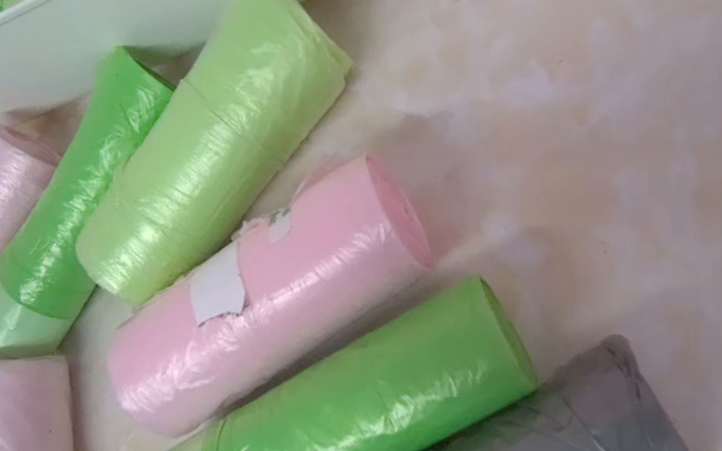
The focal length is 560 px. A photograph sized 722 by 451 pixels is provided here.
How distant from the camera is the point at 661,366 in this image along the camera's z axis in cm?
18.9

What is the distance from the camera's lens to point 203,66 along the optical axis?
0.747 ft

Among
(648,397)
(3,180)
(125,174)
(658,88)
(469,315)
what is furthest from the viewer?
(3,180)

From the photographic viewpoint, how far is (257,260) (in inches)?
8.02

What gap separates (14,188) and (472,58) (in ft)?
0.75

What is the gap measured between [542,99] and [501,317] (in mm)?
87

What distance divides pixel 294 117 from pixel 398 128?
4.5 cm

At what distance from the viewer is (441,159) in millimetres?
233

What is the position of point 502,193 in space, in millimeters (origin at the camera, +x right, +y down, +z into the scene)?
(56, -11, 221)

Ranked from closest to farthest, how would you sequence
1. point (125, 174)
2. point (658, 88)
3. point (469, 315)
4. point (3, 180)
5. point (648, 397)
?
point (648, 397) → point (469, 315) → point (658, 88) → point (125, 174) → point (3, 180)

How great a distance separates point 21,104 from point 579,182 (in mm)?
278

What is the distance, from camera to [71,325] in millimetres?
288

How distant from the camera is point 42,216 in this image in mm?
264

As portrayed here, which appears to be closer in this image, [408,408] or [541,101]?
[408,408]

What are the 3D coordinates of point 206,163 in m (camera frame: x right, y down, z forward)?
(-0.062, -0.023, 0.225)

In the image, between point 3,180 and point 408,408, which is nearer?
point 408,408

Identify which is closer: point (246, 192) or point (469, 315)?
point (469, 315)

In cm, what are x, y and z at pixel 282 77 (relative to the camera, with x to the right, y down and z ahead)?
(-3.0, -5.3, 21.8)

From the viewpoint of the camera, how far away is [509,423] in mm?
175

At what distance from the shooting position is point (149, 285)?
238mm

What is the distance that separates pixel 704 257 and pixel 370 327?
12.3cm

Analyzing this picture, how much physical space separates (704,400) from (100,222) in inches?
9.34

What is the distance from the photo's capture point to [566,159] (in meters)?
0.21
